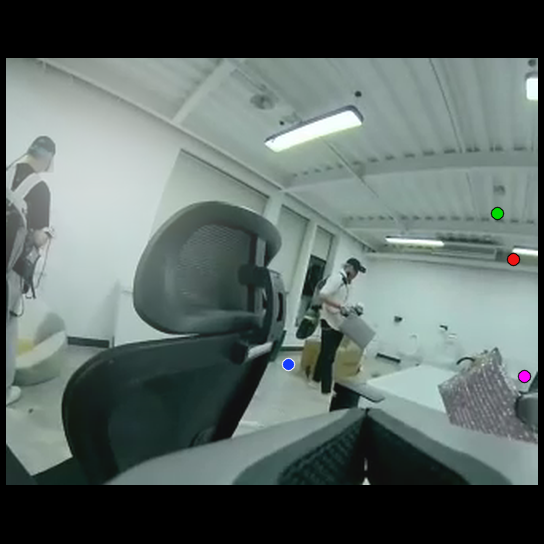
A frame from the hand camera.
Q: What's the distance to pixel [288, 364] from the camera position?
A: Looks like 3.57 m.
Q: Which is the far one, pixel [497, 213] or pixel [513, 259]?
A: Pixel [513, 259] sits farther back.
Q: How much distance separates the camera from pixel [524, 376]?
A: I'd say 2.29 m.
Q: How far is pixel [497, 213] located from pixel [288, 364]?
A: Roughly 3.96 m in a straight line.
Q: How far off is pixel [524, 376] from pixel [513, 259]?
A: Around 2.19 m, point to point.
